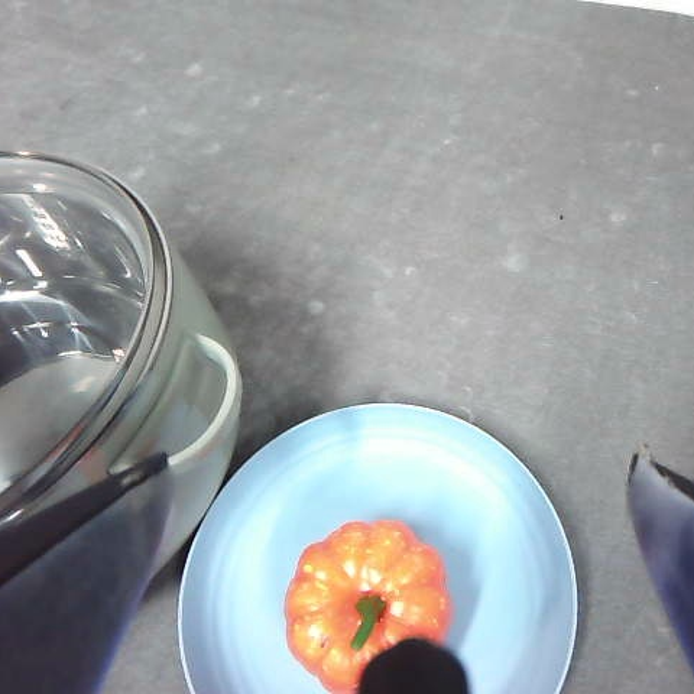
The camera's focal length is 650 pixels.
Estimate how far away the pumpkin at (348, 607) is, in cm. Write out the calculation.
Real size ≈ 7.8 cm
Edge pixels: (287, 643), (439, 555)
Apparent size = √((439 - 287)² + (643 - 555)²) = 176 px
Depth = focal length × real size / apparent size = 650 × 7.8 / 176 = 28.8 cm
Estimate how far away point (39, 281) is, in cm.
39.1
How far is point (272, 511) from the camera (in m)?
0.371
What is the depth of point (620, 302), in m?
0.441
